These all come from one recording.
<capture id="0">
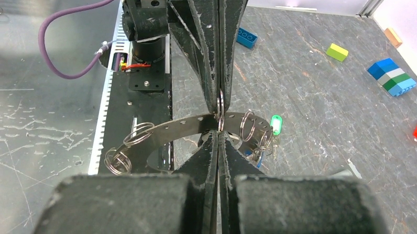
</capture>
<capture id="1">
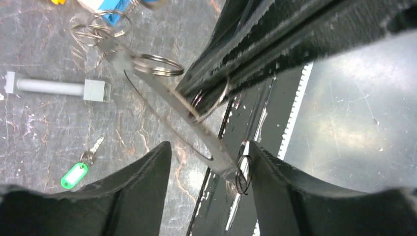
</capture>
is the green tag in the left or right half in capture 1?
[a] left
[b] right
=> [a] left
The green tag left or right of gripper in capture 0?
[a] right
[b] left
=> [a] right
